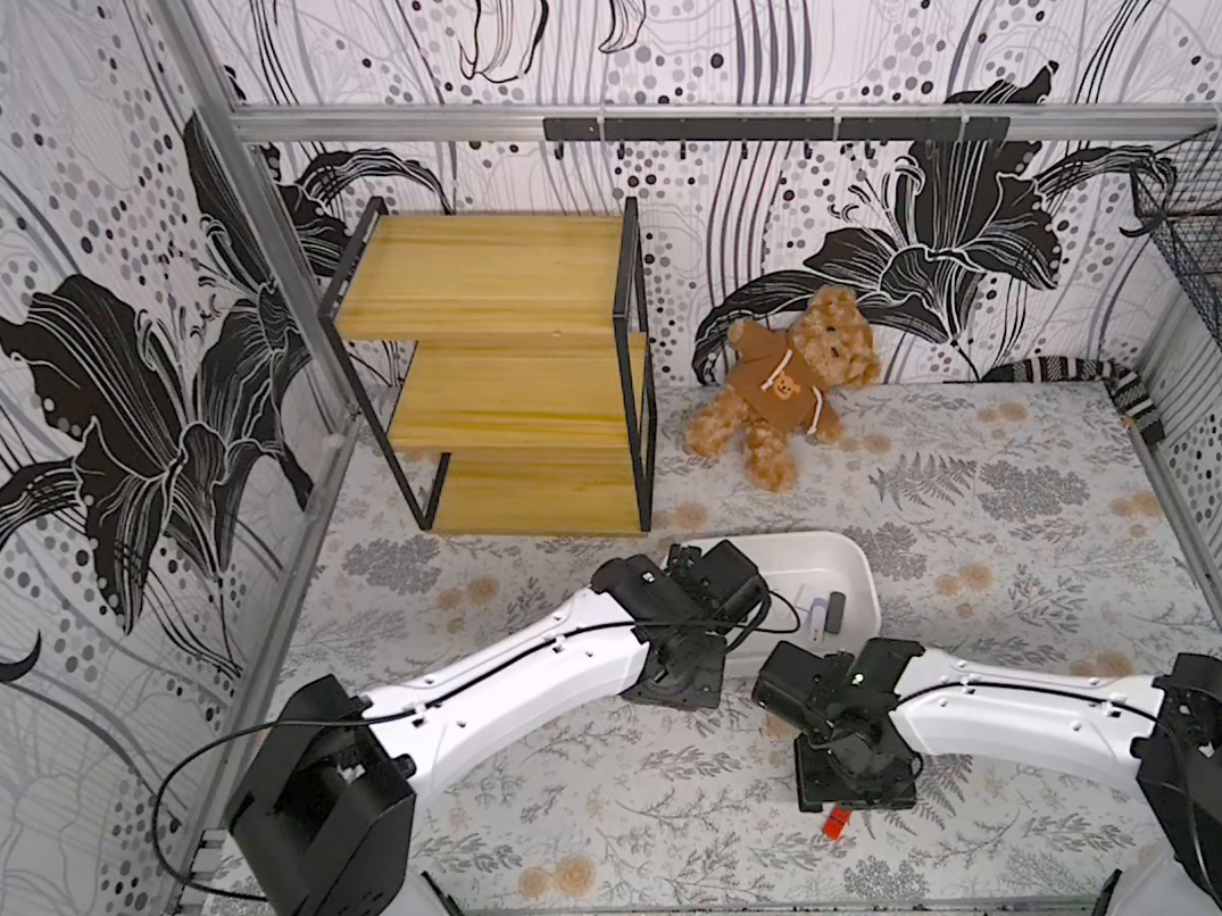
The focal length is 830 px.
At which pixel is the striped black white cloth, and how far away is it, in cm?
(1128, 386), 123.3 cm
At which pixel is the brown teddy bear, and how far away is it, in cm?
(784, 381), 112.0 cm
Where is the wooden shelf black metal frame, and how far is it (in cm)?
(509, 384), 101.5 cm
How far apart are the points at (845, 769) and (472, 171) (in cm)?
79.2
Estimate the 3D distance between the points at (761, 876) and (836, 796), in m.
0.136
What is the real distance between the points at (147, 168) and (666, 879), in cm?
86.7
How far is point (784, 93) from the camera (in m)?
0.938
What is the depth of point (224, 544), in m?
0.979
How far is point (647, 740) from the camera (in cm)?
90.4
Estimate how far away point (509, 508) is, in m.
1.079
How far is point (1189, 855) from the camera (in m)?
0.469
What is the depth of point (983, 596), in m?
1.011
